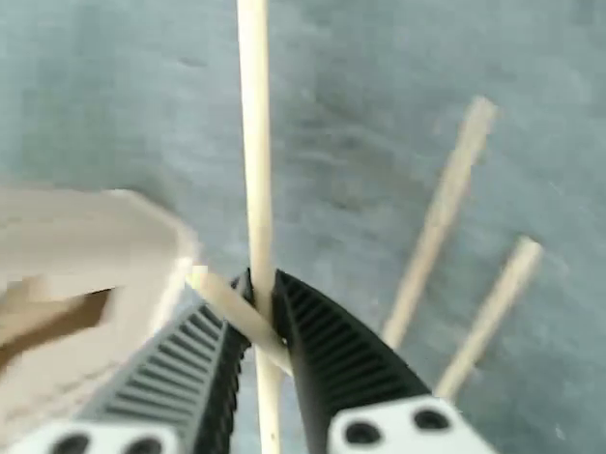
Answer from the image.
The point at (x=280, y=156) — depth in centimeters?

Around 22.7cm.

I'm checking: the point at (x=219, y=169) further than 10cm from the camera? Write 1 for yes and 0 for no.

1

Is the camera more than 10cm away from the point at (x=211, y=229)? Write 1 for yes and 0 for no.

1

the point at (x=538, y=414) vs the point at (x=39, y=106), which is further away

The point at (x=39, y=106).

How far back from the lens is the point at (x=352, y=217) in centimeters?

Around 22.0cm.

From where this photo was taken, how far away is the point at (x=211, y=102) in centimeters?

Around 23.6cm.

